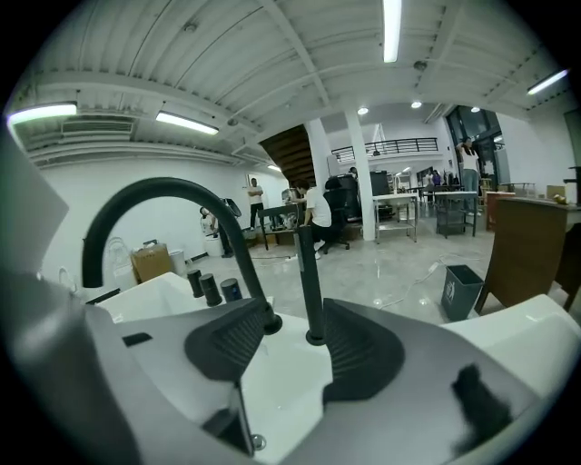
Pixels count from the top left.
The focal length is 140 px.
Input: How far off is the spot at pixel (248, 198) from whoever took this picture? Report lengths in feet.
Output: 16.1ft
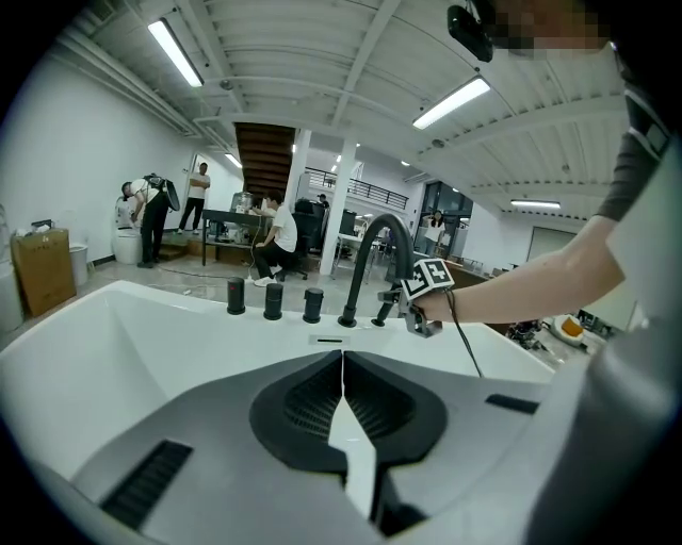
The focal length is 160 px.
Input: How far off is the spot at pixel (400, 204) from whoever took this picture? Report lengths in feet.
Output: 20.9ft
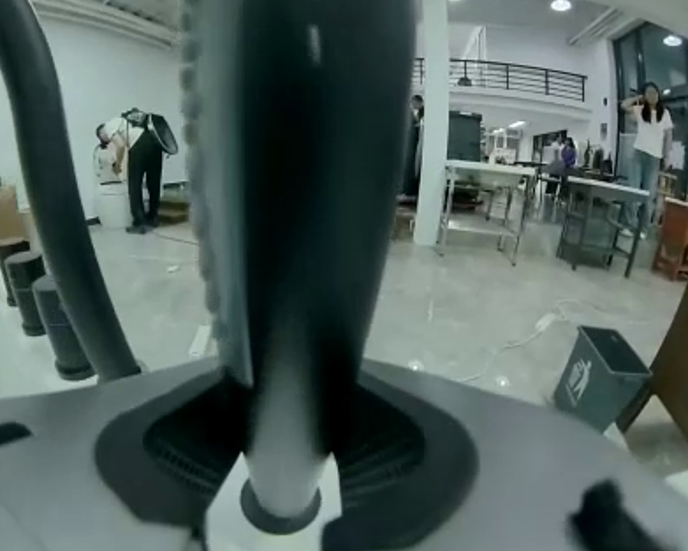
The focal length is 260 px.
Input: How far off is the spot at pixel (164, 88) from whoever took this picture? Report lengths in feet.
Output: 9.3ft
